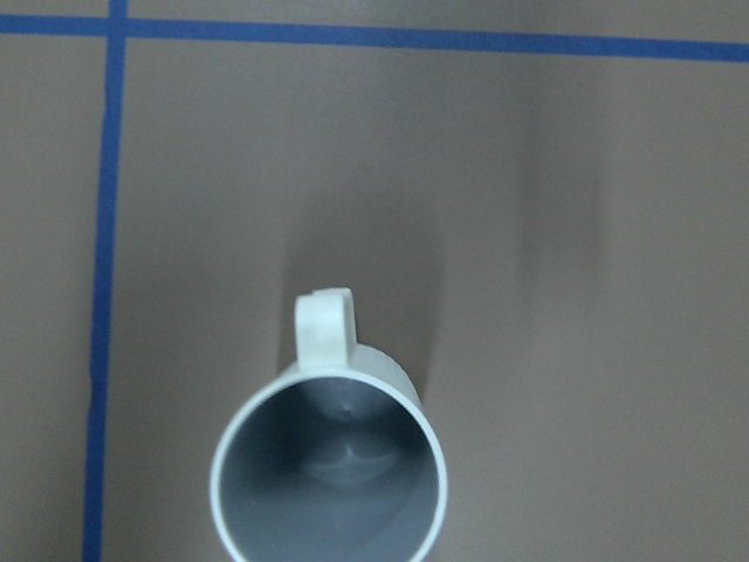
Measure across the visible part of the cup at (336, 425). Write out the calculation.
True size ≈ 7.1 cm
Endpoints: (228, 425), (430, 425)
Size in pixels = 430 - 228 = 202 px
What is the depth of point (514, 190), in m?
0.288
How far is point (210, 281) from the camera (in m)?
0.288
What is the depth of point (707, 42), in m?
0.288
